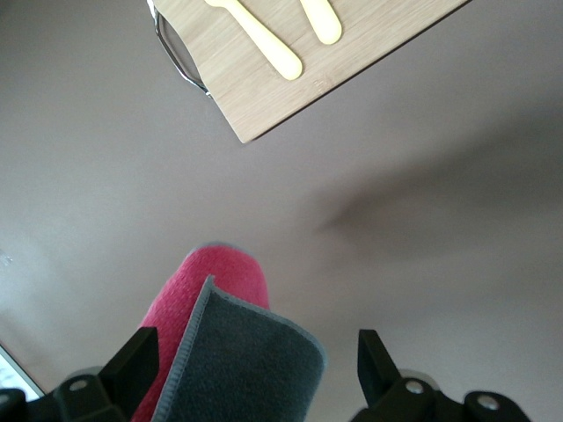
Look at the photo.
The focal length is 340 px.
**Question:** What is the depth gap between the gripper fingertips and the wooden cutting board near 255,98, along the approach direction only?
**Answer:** About 20.4cm.

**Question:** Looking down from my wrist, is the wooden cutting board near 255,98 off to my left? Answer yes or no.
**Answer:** Yes.

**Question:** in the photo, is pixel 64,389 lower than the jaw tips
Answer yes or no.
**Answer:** Yes.

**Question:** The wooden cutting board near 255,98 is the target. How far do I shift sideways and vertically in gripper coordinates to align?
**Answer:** Left: 1.6cm, then up: 15.4cm.

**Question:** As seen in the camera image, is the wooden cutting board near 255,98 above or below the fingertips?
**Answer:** Above.

